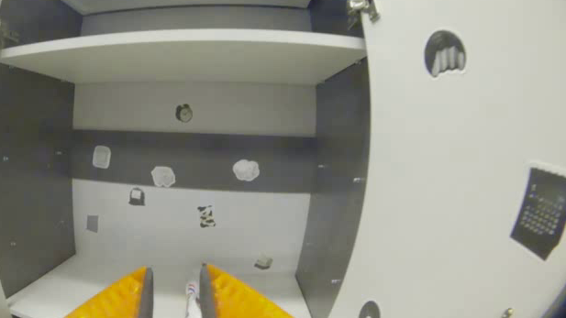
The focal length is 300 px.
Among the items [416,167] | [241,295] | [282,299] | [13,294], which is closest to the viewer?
[241,295]

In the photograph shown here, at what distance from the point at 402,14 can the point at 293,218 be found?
0.464 meters

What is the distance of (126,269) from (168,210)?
0.174 meters

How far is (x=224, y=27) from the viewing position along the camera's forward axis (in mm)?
533

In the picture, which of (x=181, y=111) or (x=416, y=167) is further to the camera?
(x=181, y=111)

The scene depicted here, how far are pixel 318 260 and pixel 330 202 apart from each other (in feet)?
0.376

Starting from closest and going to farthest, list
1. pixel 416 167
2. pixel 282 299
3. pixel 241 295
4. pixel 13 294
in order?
pixel 241 295 → pixel 416 167 → pixel 13 294 → pixel 282 299

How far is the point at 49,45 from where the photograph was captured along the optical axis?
25.1 cm

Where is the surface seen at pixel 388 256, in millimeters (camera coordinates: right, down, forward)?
(101, 94, 239)

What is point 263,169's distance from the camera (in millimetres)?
569

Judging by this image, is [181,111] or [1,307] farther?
[181,111]

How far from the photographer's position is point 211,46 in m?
0.312

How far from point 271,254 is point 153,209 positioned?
26.4 centimetres

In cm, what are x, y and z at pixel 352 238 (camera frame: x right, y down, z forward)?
(9.2, 10.8, 34.8)

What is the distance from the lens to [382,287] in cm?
23.5

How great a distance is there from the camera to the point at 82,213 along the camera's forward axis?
50.9 centimetres

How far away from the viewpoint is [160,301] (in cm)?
42.1

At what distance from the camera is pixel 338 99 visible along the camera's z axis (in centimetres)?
44.3

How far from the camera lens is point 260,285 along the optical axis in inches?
21.16

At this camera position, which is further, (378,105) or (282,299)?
(282,299)

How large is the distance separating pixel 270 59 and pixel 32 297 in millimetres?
564

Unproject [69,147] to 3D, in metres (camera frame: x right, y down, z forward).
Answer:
(-0.429, -0.025, 0.481)

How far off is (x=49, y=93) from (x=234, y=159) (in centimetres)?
38.4
